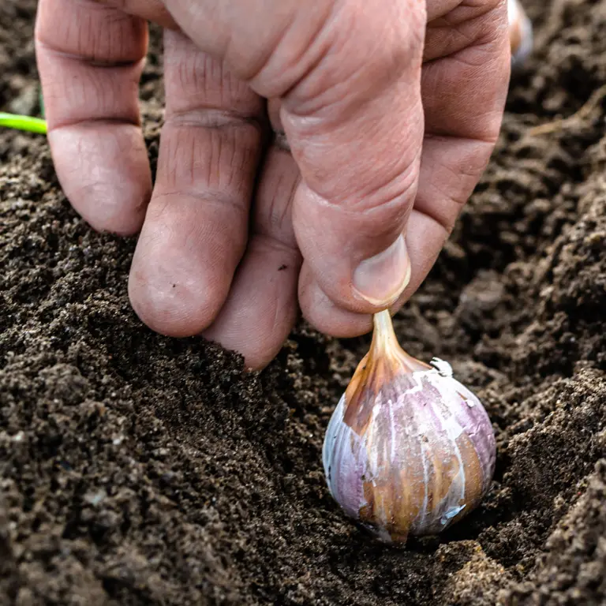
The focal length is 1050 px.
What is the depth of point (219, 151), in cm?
19.2
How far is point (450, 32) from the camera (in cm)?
18.2
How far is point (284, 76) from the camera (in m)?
0.146
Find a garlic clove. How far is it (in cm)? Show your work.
Pixel: (406, 443)
Endpoints: (386, 311), (422, 533)
Size in pixels = √((422 - 386)² + (533 - 311)²) = 225 px
True size ≈ 3.7 cm
Distance = focal length × true size / size in pixels = 1050 × 3.7 / 225 = 17.3 cm
